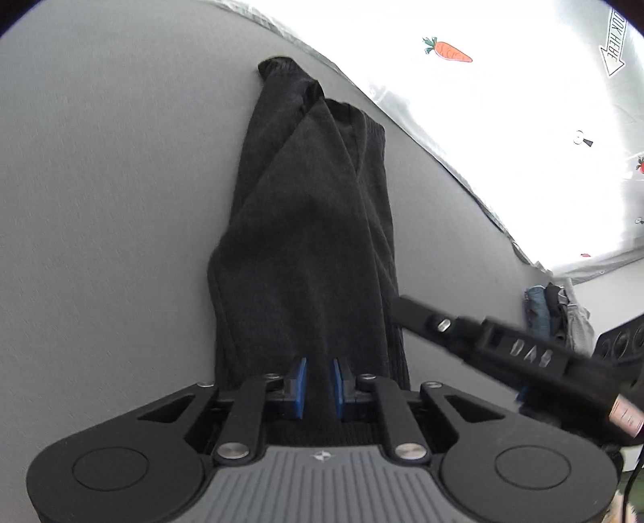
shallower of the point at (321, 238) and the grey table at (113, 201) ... the grey table at (113, 201)
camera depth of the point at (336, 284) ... 21.6 centimeters
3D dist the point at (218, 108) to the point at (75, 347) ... 22.5 centimeters
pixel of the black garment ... (310, 225)
